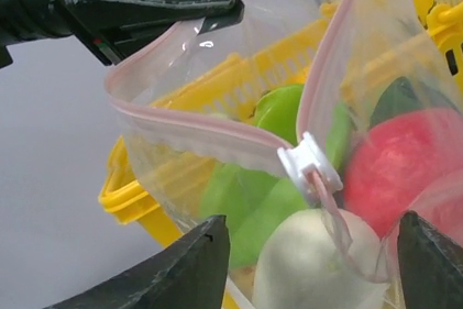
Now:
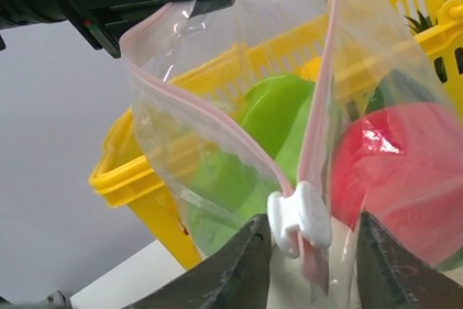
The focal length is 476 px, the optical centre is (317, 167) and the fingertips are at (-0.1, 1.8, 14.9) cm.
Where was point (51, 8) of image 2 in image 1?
[59, 25]
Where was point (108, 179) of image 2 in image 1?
[116, 198]
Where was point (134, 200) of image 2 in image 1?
[143, 216]
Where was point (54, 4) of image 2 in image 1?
[62, 23]
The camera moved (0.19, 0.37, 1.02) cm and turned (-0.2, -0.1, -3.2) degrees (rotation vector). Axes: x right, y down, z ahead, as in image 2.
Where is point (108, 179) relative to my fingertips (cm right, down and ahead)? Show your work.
Match in image 1: (116, 198)
Lens distortion: small
Corrected for the turn = (116, 198) rotated by (0.2, 0.1, 3.2) degrees = (116, 185)
Shift in x = 116 − 108 = 8 px, too small to triangulate
Estimated depth ≈ 32.6 cm
Right of the camera = (x − centre x) × depth ÷ focal length = (108 − 317) × 32.6 ÷ 476 = -14.3 cm
Down from the camera = (y − centre y) × depth ÷ focal length = (179 − 167) × 32.6 ÷ 476 = 0.8 cm
From the fingertips = (right, down, depth) − fingertips = (-14.3, 0.8, 32.6) − (-0.1, 1.8, 14.9) = (-14.2, -1.0, 17.7) cm
Between the fingers? no
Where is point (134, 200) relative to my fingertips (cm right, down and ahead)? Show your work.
Match in image 1: (143, 216)
Lens distortion: small
Corrected for the turn = (143, 216) rotated by (0.2, 0.1, 3.2) degrees = (142, 205)
Shift in x = 142 − 134 = 8 px, too small to triangulate
Estimated depth ≈ 33.8 cm
Right of the camera = (x − centre x) × depth ÷ focal length = (134 − 317) × 33.8 ÷ 476 = -13.0 cm
Down from the camera = (y − centre y) × depth ÷ focal length = (200 − 167) × 33.8 ÷ 476 = 2.3 cm
From the fingertips = (right, down, depth) − fingertips = (-13.0, 2.3, 33.8) − (-0.1, 1.8, 14.9) = (-12.9, 0.5, 18.9) cm
Between the fingers? no
